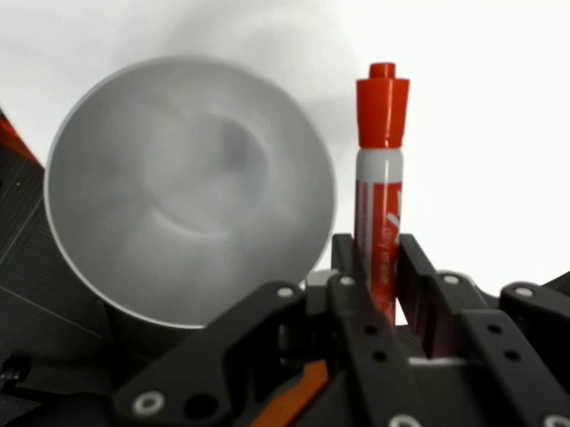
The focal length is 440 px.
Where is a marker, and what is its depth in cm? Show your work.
Pixel: (380, 115)
Edges: (355, 191), (400, 194)
Size in the image = √((400 - 355)² + (194 - 191)²) = 45 px
Actual size ≈ 1.5 cm
Depth = focal length × actual size / size in the image = 440 × 1.5 / 45 = 14.7 cm
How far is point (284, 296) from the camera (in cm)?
11.8
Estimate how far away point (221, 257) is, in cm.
33.2
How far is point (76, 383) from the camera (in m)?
1.284
